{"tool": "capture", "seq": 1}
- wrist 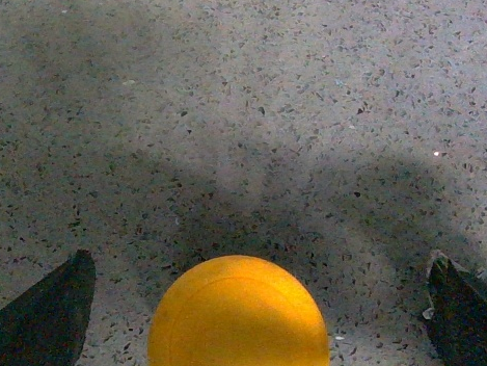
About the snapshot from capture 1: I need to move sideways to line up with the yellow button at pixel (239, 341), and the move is 0.6 centimeters to the left.
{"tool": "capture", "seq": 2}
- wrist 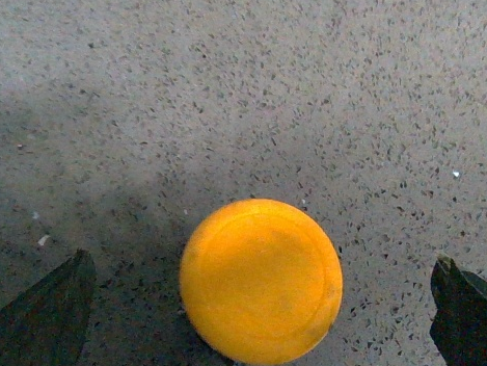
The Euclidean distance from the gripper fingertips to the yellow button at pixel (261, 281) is 1.2 centimeters.
